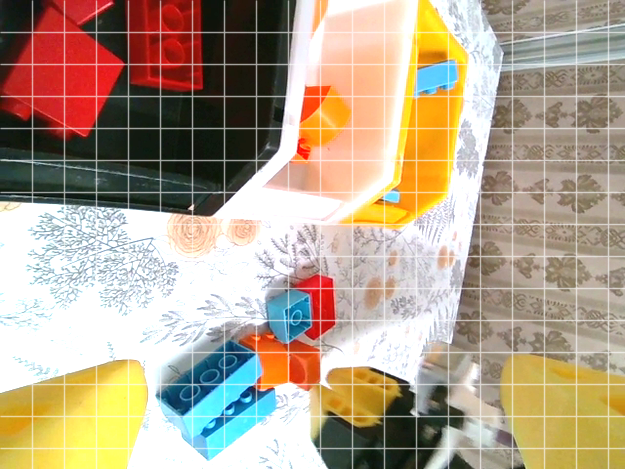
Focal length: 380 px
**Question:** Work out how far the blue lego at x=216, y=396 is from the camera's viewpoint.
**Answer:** About 24.4 cm

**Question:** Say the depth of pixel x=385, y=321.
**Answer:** About 48.8 cm

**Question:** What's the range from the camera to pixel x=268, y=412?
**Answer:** About 28.5 cm

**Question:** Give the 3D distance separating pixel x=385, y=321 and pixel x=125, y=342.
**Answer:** About 33.6 cm

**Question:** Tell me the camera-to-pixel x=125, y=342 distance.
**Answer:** About 22.4 cm

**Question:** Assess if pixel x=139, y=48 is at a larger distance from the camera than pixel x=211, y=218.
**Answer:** No

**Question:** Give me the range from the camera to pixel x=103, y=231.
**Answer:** About 20.5 cm

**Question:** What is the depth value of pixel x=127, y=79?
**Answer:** About 19.9 cm

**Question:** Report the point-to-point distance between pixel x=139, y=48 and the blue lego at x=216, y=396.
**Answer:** About 20.5 cm

